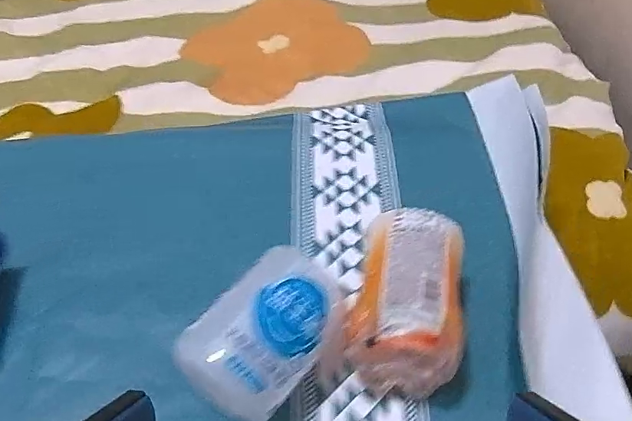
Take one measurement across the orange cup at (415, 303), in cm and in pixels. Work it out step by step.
Physical span ≈ 5.5 cm
Edge pixels: (354, 297), (462, 308)
Span in the image = √((462 - 354)² + (308 - 297)²) = 109 px
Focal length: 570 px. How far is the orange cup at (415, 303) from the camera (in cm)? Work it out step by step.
Depth = focal length · physical span / span in the image = 570 · 5.5 / 109 = 28.8 cm
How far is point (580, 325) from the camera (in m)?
0.256
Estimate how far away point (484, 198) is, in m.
0.385
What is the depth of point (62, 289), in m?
0.344
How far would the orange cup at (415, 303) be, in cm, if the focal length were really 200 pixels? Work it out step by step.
Depth = focal length · physical span / span in the image = 200 · 5.5 / 109 = 10.1 cm
